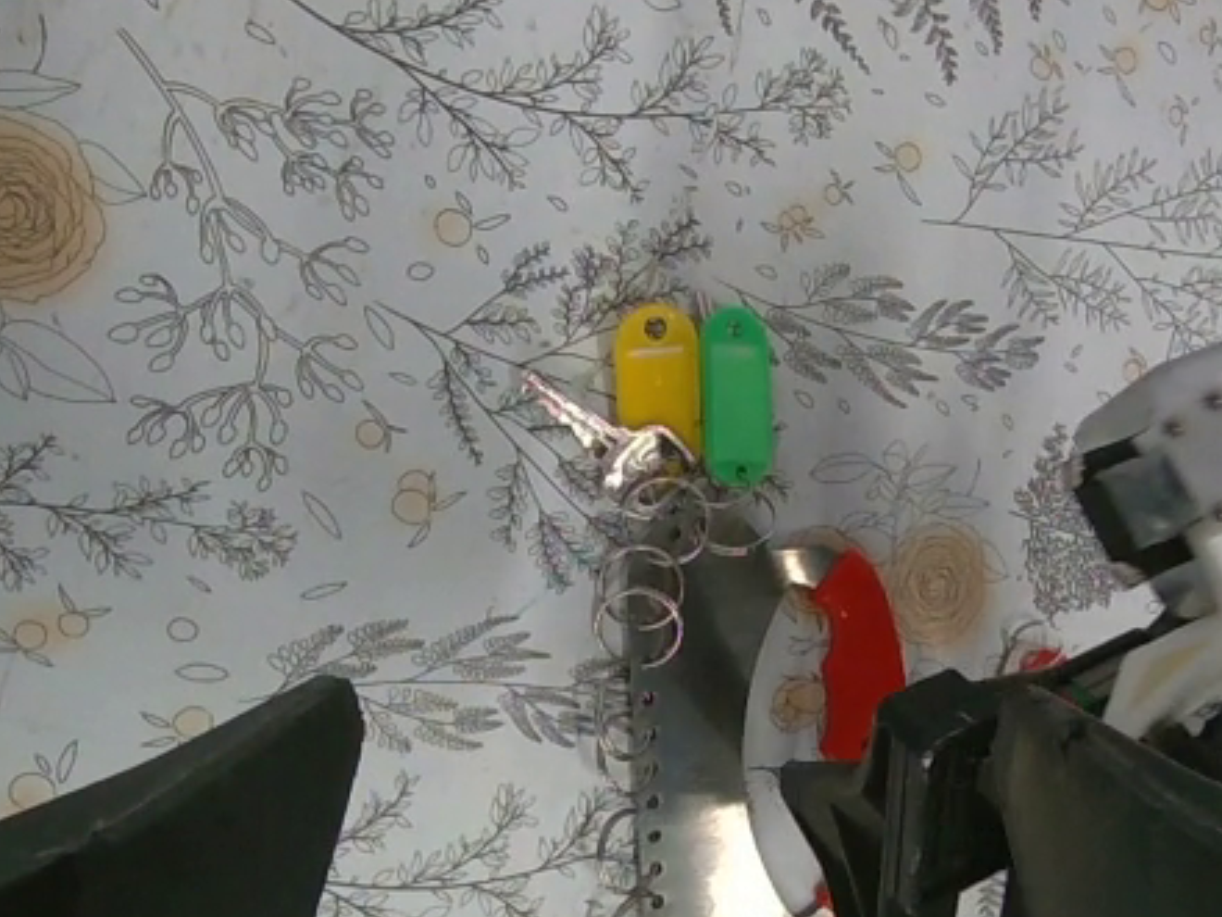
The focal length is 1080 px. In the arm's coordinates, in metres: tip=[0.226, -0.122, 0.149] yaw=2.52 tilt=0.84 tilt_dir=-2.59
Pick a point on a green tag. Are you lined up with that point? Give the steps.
Green tag: at (734, 343)
Going straight down, the gripper lands at: (453, 586)
Offset right in the picture ≈ 0.074 m
Offset up in the picture ≈ 0.063 m
Picture right, in the arm's axes = (cos(yaw), sin(yaw)) = (cos(2.52), sin(2.52)) = (-0.813, 0.582)
Picture up, in the arm's axes = (-sin(yaw), cos(yaw)) = (-0.582, -0.813)
Move = offset right * picture right + offset up * picture up = 0.074 * (-0.813, 0.582) + 0.063 * (-0.582, -0.813) = (-0.097, -0.008) m
Goal = tip + move = (0.226, -0.122) + (-0.097, -0.008) = (0.129, -0.130) m
Distance to move = sqrt((-0.097)^2 + (-0.008)^2) = 0.097 m
Lined up (within 0.02 m)? 0.097 >= 0.02, so no
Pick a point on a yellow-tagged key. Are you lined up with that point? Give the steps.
Yellow-tagged key: at (656, 337)
Going straight down, the gripper lands at: (453, 586)
Offset right in the picture ≈ 0.052 m
Offset up in the picture ≈ 0.064 m
Picture right, in the arm's axes = (cos(yaw), sin(yaw)) = (cos(2.52), sin(2.52)) = (-0.813, 0.582)
Picture up, in the arm's axes = (-sin(yaw), cos(yaw)) = (-0.582, -0.813)
Move = offset right * picture right + offset up * picture up = 0.052 * (-0.813, 0.582) + 0.064 * (-0.582, -0.813) = (-0.080, -0.022) m
Goal = tip + move = (0.226, -0.122) + (-0.080, -0.022) = (0.146, -0.144) m
Distance to move = sqrt((-0.080)^2 + (-0.022)^2) = 0.083 m
Lined up (within 0.02 m)? 0.083 >= 0.02, so no
